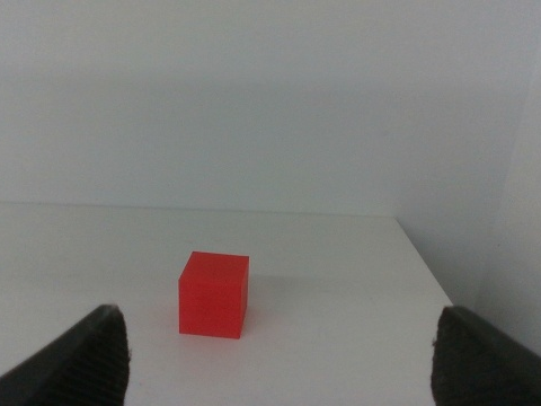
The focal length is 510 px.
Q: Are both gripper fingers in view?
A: Yes, one on each side.
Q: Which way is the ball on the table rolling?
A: It's a cube, not a ball.
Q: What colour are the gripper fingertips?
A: The gripper fingertips are black.
Q: I want to know how far the red cube located at (214, 294) is from the camera. (Unit: mm) Just the number.
A: 404
Q: By how much does the camera's distance to point (397, 192) exceed its distance to point (177, 299), in mm? Just the number.
A: 209
Q: Please tell me whether point (479, 199) or point (366, 283) is farther from the camera.
A: point (479, 199)
